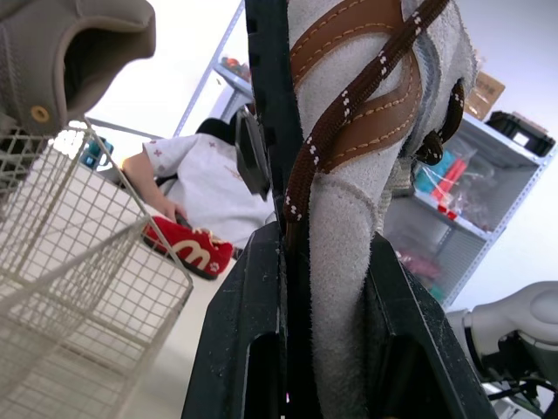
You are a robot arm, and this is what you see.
Distance, the spot at column 512, row 355 to the white shoe located at column 340, row 263? Measure in millimeters. Answer in JSON.

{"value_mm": 317}

Distance, the spot at column 302, row 18 to the spot at column 125, row 14? Measure in millimeters. Answer in JSON.

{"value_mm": 164}

Distance, the spot at column 251, row 269 to the spot at column 380, row 13? Measure in millimeters. Answer in JSON.

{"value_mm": 64}

Distance, the spot at column 441, row 35 to the spot at column 337, row 365? Measure in millimeters. Answer in JSON.

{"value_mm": 75}

